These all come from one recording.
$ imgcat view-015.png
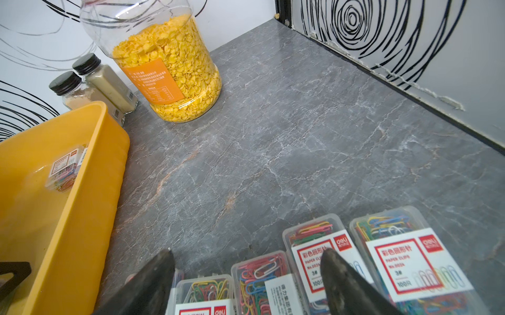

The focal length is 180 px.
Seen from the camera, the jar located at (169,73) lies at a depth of 24 centimetres.
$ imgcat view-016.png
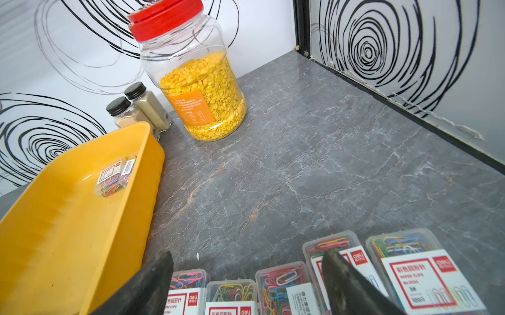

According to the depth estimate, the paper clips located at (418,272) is 14 centimetres from the camera.
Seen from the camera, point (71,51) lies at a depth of 39 centimetres.
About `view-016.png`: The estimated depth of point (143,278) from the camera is 7 centimetres.
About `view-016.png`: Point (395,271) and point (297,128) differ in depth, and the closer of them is point (395,271).
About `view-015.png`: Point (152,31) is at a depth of 22 centimetres.
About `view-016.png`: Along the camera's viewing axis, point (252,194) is 25 centimetres out.
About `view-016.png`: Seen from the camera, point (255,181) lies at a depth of 27 centimetres.
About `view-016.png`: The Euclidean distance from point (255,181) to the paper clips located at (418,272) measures 18 centimetres.
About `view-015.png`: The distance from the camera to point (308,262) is 14 centimetres.
